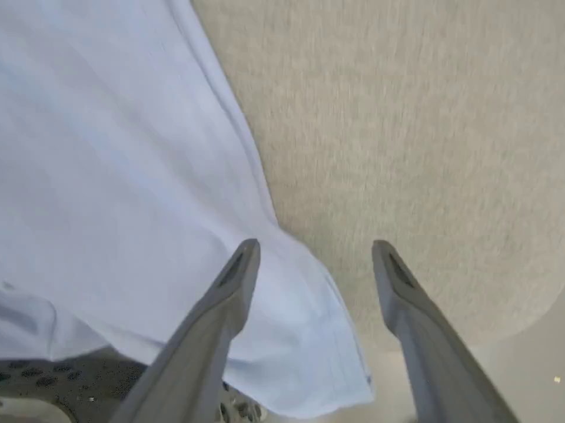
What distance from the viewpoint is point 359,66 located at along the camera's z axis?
0.494 ft

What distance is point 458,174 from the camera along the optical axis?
0.165 metres

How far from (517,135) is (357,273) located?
13.7 centimetres

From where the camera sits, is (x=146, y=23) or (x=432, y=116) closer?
(x=146, y=23)

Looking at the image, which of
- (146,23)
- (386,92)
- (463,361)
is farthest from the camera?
(386,92)

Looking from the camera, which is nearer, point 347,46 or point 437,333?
point 437,333

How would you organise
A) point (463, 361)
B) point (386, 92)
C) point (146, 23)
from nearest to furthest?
point (463, 361) < point (146, 23) < point (386, 92)

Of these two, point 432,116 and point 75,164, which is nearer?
point 75,164

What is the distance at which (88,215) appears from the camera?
0.135m

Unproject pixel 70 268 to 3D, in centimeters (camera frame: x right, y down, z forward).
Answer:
(-9.2, 2.5, 13.6)

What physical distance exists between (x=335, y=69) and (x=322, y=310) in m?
0.124

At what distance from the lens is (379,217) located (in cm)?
16.4

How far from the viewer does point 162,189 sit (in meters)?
0.135

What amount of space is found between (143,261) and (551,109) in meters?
0.262

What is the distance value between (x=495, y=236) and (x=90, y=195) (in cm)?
22.9

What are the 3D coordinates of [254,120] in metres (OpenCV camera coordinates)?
(-0.014, -0.046, 0.149)

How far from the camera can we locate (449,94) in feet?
0.519

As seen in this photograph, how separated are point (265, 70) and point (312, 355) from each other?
14.5 cm

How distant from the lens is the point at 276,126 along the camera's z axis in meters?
0.150

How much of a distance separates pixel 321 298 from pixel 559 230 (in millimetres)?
185

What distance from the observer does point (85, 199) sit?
13.5 cm

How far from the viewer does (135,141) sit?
0.431 ft

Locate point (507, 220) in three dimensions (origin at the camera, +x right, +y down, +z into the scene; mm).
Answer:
(149, 6, 176)
